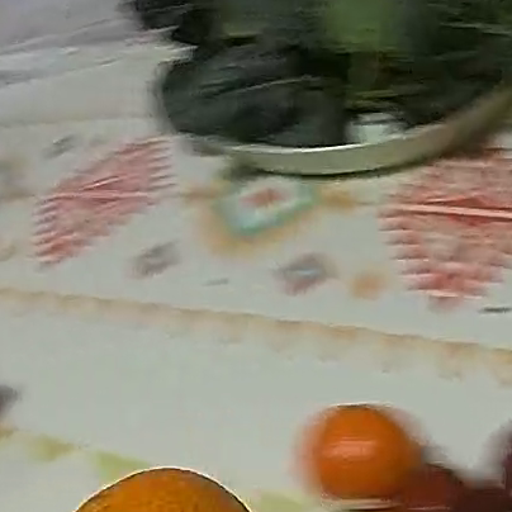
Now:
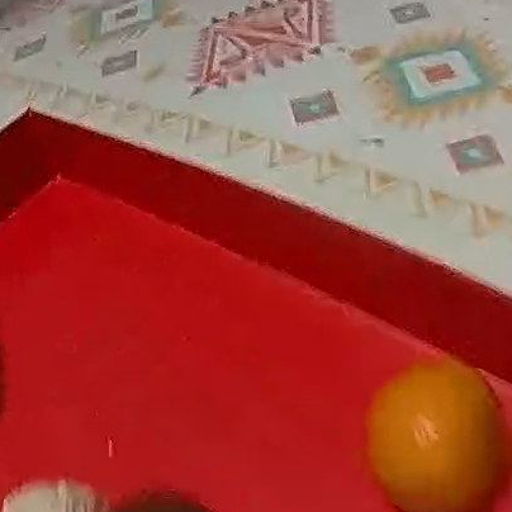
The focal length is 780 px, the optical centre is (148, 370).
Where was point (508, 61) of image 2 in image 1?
[26, 170]
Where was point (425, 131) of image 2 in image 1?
out of view
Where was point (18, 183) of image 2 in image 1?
out of view
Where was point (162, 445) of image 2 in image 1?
out of view
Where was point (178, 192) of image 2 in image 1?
out of view
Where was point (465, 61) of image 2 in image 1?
out of view
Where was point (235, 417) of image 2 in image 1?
out of view
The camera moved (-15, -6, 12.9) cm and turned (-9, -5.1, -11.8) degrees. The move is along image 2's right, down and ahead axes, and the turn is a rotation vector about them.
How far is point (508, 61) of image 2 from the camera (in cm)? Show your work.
Match in image 1: (26, 170)
Lens distortion: too large to triangulate
Depth ≈ 28.0 cm
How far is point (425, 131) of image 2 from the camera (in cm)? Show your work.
Match in image 1: out of view, so can't triangulate
Depth ≈ 26.7 cm
